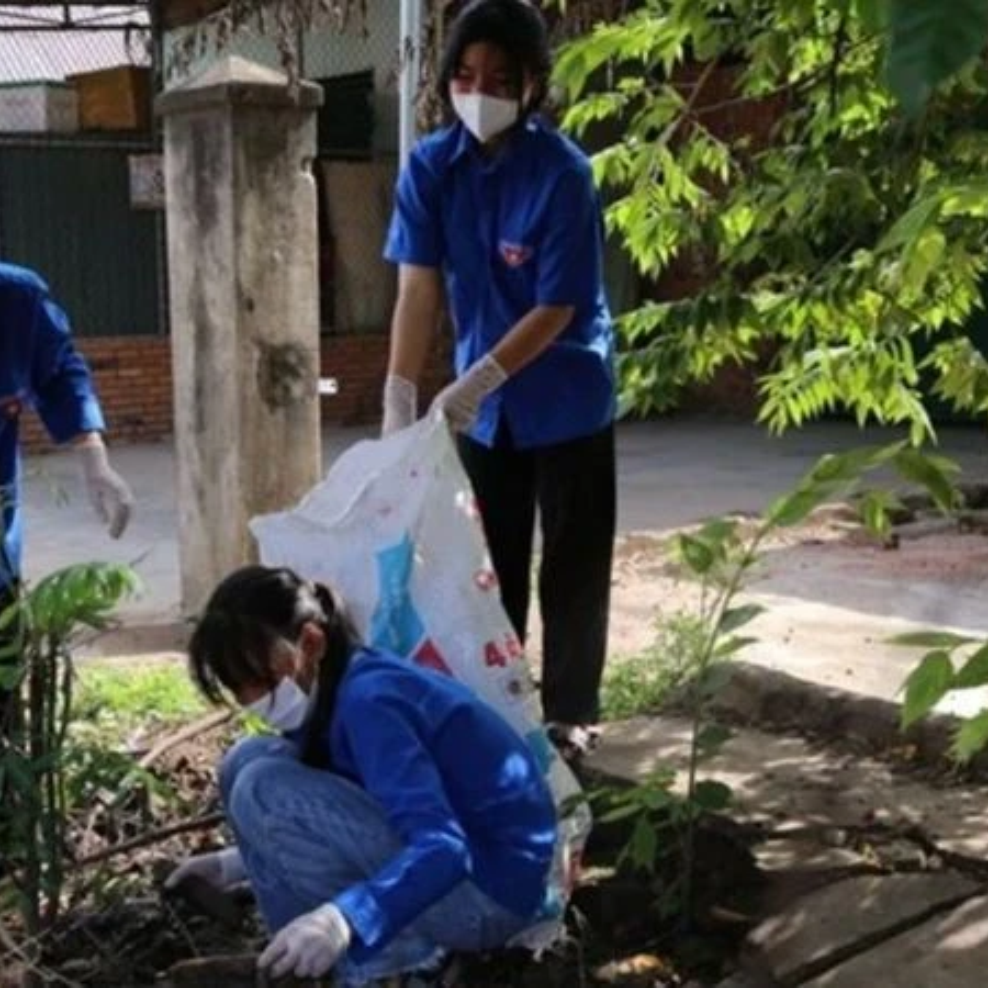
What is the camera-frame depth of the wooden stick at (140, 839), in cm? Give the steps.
Opposite edges: (75, 863), (223, 816)
True size across the line of sight: about 28.9 cm
Apparent size = sqrt((223 - 75)^2 + (863 - 816)^2) = 155 px
Focal length: about 1720 px
Depth = focal length * true size / apparent size = 1720 * 28.9 / 155 = 320.7 cm
